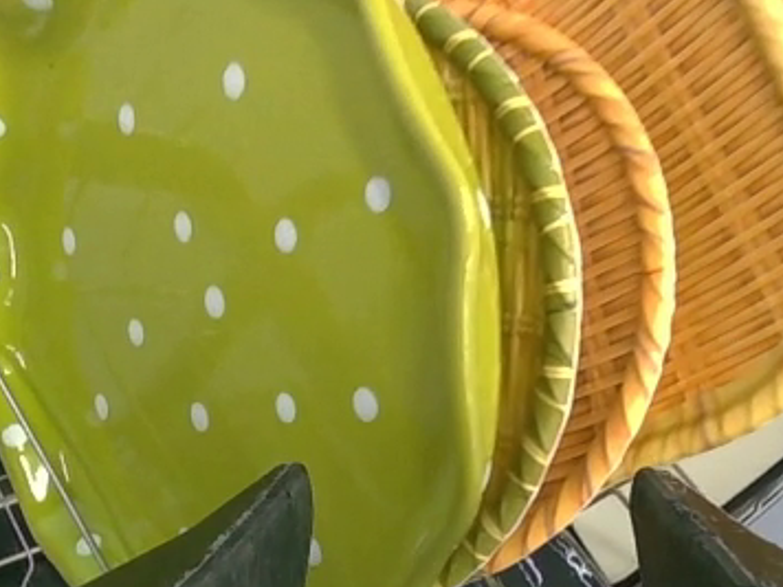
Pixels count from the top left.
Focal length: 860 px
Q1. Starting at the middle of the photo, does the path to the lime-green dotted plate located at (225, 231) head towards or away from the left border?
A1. Towards.

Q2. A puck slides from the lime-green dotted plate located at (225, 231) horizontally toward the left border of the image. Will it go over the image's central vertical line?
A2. No.

